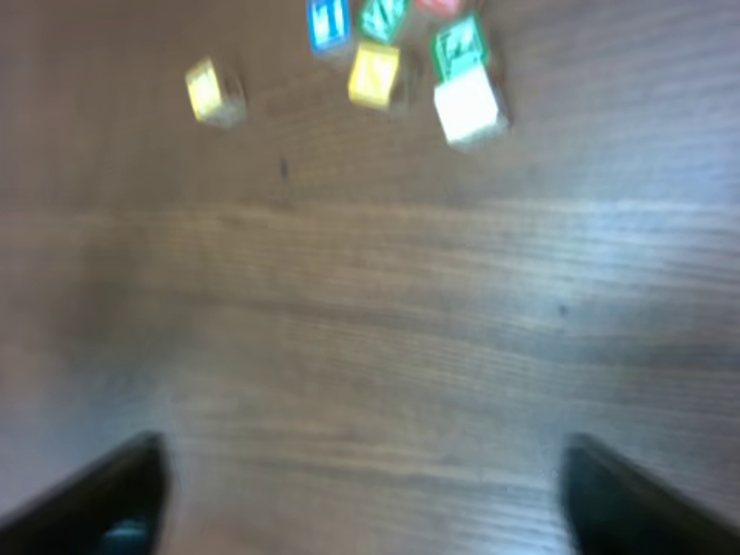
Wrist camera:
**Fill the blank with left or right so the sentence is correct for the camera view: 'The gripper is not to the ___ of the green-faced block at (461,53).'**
right

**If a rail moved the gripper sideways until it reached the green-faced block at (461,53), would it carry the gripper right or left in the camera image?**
right

